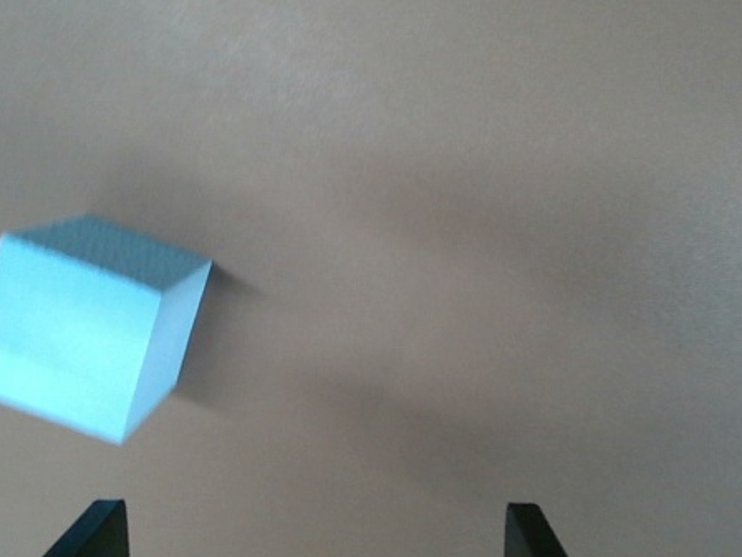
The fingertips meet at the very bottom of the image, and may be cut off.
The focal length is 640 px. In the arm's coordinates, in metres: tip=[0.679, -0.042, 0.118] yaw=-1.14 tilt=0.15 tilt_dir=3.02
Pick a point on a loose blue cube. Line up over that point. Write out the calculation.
Loose blue cube: at (88, 330)
Where the gripper would land: (354, 378)
Offset right in the picture ~ -0.088 m
Offset up in the picture ~ 0.038 m
Picture right, in the arm's axes = (cos(yaw), sin(yaw)) = (cos(-1.14), sin(-1.14)) = (0.418, -0.909)
Picture up, in the arm's axes = (-sin(yaw), cos(yaw)) = (0.909, 0.418)
Move = offset right * picture right + offset up * picture up = -0.088 * (0.418, -0.909) + 0.038 * (0.909, 0.418) = (-0.002, 0.096) m
Target = tip + move = (0.679, -0.042) + (-0.002, 0.096) = (0.677, 0.054) m
Distance to move = sqrt((-0.002)**2 + 0.096**2) = 0.096 m
Lined up before moving (within 0.02 m)? 0.096 >= 0.02, so no
